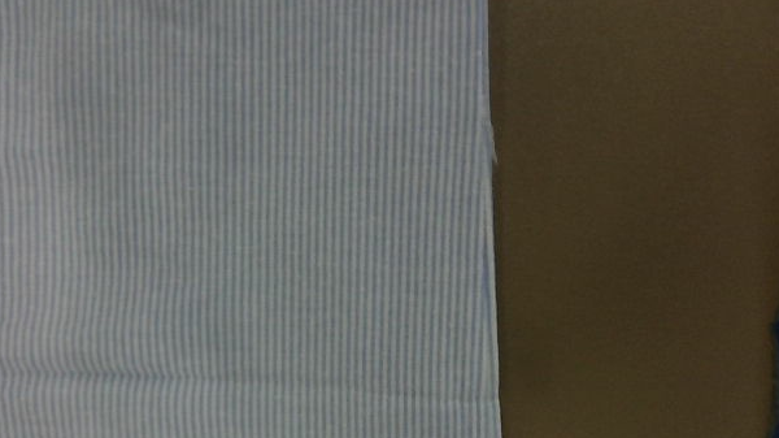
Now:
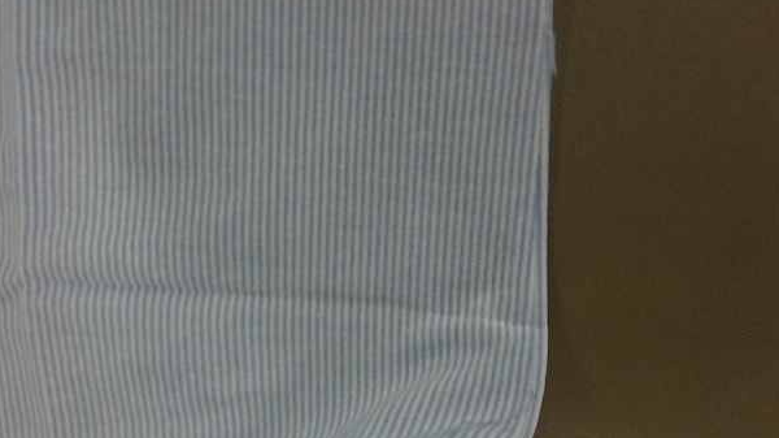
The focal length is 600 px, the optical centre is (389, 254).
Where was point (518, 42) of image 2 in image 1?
[459, 132]
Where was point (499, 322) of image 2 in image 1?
[454, 401]
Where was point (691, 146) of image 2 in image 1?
[627, 225]
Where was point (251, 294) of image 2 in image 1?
[208, 378]
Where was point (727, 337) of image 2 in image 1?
[675, 406]
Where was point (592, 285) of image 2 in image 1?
[542, 360]
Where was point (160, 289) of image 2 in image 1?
[118, 376]
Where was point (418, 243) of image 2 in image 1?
[372, 324]
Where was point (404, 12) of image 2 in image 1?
[350, 107]
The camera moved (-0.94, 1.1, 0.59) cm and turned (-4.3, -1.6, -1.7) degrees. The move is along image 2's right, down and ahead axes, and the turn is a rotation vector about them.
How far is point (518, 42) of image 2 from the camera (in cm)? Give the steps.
In image 1: (459, 132)
Lens distortion: small
Without the rotation = (459, 132) rotated by (4.3, 1.6, 1.7) degrees = (482, 86)
Disparity in y = 86 - 42 = 44 px
Pixels from centre = 86 - 254 = -168 px
Depth = (focal length * move down - pixels from centre * move ahead) / disparity = (600 * 1.1 - (-168) * 0.59) / 44 = (660 - (-99.12)) / 44 = 759.12 / 44 = 17.3 cm
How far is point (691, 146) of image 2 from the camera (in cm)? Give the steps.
In image 1: (627, 225)
Lens distortion: small
Without the rotation = (627, 225) rotated by (4.3, 1.6, 1.7) degrees = (650, 186)
Disparity in x = 650 - 691 = -41 px
Pixels from centre = 650 - 389 = 261 px
Depth = (focal length * move right - pixels from centre * move ahead) / disparity = (600 * (-0.94) - 261 * 0.59) / (-41) = (-564 - 153.99) / (-41) = -717.99 / (-41) = 17.5 cm
